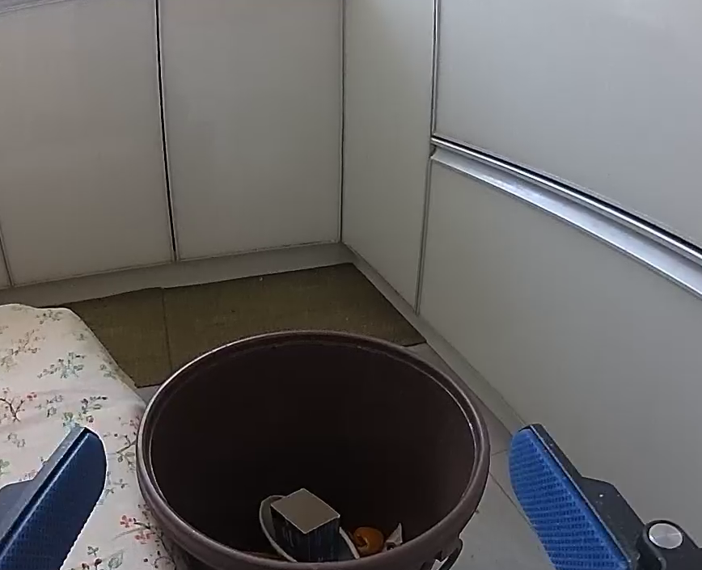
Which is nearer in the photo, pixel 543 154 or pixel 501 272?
pixel 543 154

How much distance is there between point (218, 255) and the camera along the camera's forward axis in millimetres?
1133

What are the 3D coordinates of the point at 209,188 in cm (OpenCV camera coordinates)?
(-31.1, -21.4, 105.6)

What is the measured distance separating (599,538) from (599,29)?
50.9 centimetres

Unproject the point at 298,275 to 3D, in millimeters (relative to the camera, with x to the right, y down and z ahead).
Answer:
(-128, -24, 1223)

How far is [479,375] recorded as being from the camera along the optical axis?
78.1 centimetres

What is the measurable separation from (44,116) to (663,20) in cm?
104.3

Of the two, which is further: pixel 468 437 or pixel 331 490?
pixel 331 490

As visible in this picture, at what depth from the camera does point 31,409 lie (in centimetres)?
37.5

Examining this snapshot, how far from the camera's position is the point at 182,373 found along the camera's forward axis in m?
0.40

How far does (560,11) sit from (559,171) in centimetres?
18.5

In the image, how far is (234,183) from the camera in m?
1.07

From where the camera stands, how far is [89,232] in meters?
0.98

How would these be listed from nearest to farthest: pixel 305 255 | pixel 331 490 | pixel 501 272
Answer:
pixel 331 490 → pixel 501 272 → pixel 305 255

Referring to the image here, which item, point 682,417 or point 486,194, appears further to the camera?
point 486,194

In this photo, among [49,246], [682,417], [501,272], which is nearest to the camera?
[682,417]

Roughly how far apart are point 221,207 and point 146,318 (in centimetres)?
29.9

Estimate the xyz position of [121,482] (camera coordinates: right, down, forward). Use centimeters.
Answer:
(-16.7, 14.6, 31.9)

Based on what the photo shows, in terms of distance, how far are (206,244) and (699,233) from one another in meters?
0.99

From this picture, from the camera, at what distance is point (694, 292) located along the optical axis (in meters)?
0.37

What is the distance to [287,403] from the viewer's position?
47.4 centimetres

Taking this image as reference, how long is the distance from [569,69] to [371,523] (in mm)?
551

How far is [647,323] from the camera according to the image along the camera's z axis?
43.1 cm
